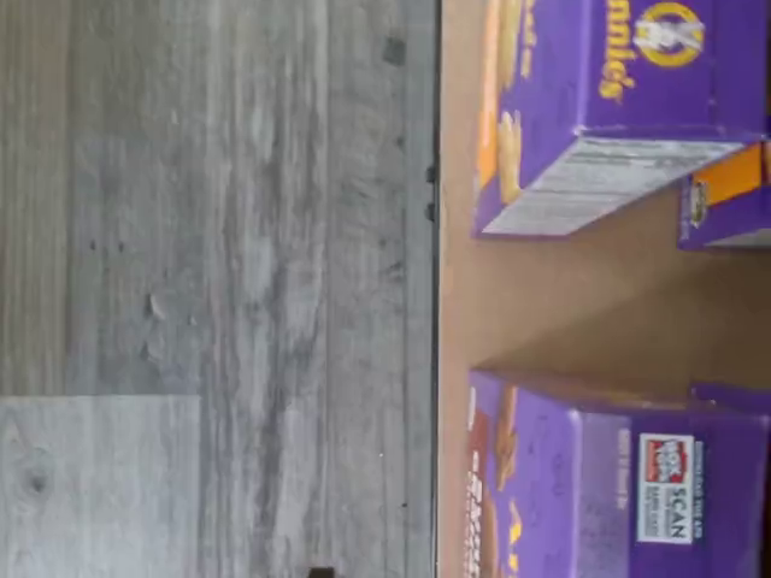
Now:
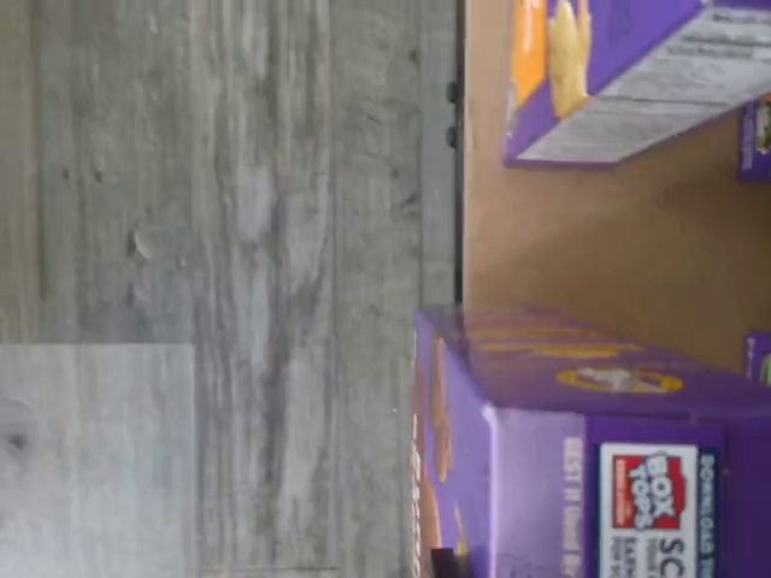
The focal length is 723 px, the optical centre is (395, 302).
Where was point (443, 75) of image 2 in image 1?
[424, 158]
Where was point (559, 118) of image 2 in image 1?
[506, 203]
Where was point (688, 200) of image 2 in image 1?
[633, 269]
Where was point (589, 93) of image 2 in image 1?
[520, 187]
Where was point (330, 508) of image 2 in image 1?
[321, 547]
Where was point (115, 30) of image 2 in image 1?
[140, 120]
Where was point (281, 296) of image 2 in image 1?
[279, 351]
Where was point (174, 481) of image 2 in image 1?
[178, 520]
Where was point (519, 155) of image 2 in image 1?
[484, 230]
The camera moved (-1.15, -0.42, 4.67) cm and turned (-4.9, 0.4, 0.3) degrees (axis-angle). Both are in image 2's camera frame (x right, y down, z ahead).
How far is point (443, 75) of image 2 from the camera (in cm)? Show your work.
Match in image 1: (424, 158)
Lens distortion: small
Without the rotation = (424, 158) rotated by (4.9, -0.4, -0.3) degrees = (419, 92)
Shift in x = 419 - 443 = -24 px
Pixels from centre = 419 - 395 = 24 px
Depth = (focal length * move right - pixels from centre * move ahead) / shift = (723 * (-1.15) - 24 * 4.67) / (-24) = (-831.45 - 112.08) / (-24) = -943.53 / (-24) = 39.3 cm
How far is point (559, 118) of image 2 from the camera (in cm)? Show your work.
Match in image 1: (506, 203)
Lens distortion: small
Without the rotation = (506, 203) rotated by (4.9, -0.4, -0.3) degrees = (502, 139)
Shift in x = 502 - 559 = -57 px
Pixels from centre = 502 - 395 = 107 px
Depth = (focal length * move right - pixels from centre * move ahead) / shift = (723 * (-1.15) - 107 * 4.67) / (-57) = (-831.45 - 499.69) / (-57) = -1331.14 / (-57) = 23.4 cm
